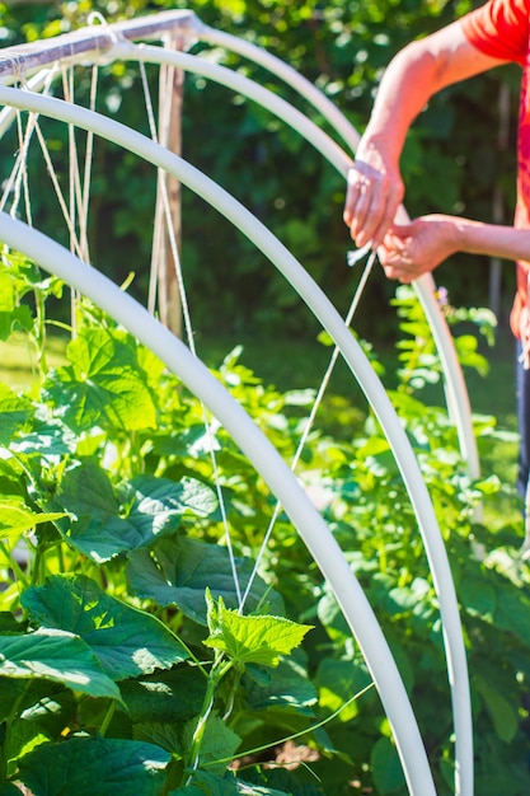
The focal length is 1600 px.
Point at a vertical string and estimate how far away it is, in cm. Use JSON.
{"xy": [192, 338], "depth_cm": 221.5}
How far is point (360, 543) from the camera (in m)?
2.79
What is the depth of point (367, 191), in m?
2.36
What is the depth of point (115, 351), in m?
2.33
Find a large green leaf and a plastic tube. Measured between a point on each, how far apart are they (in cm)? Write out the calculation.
Large green leaf: at (104, 626), depth ≈ 198.6 cm
Plastic tube: at (420, 284), depth ≈ 272.6 cm
Offset across the image ≈ 66.6 cm
Depth offset = 272.6 − 198.6 = 74.0 cm
Distance = √(offset across the image² + depth offset²) = √(66.6² + 74.0²) = 99.6 cm
